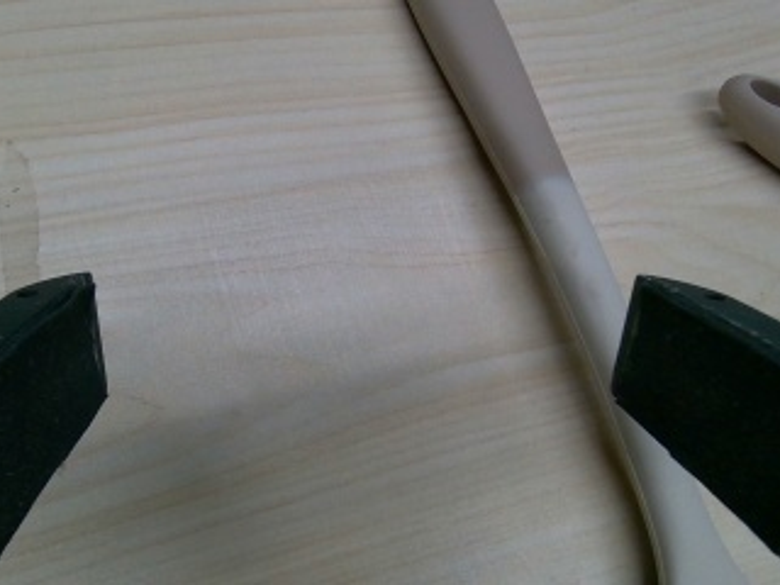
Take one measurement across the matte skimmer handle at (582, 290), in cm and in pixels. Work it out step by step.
Physical span ~ 1.6 cm
Endpoints: (556, 302), (616, 276)
Apparent span = sqrt((616 - 556)**2 + (302 - 276)**2) = 65 px
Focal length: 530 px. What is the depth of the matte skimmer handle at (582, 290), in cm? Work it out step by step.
Depth = focal length * physical span / apparent span = 530 * 1.6 / 65 = 13.0 cm
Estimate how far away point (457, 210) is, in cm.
15.3
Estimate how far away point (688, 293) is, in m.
0.080
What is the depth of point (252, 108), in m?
0.157
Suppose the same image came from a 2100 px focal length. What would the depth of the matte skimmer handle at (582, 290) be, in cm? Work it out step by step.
Depth = focal length * physical span / apparent span = 2100 * 1.6 / 65 = 51.7 cm
